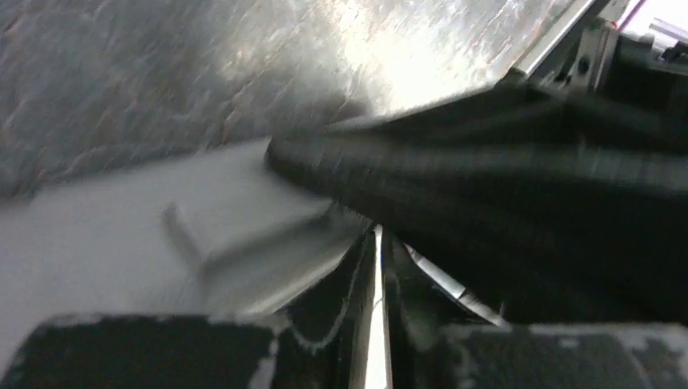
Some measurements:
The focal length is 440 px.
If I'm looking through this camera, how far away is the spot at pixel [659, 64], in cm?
around 10.6 cm

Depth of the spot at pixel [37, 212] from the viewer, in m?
around 0.112 m

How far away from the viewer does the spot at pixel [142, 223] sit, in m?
around 0.119 m

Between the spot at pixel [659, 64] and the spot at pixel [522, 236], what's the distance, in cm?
around 6.9 cm

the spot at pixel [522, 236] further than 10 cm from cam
no

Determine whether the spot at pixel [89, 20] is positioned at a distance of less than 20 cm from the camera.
yes

